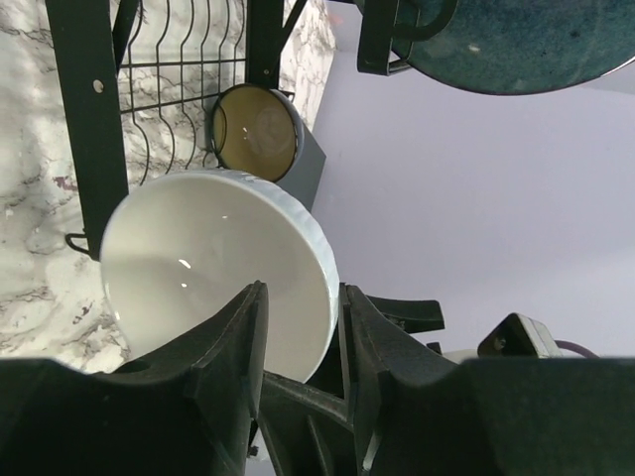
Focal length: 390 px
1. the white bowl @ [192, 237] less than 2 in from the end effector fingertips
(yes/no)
No.
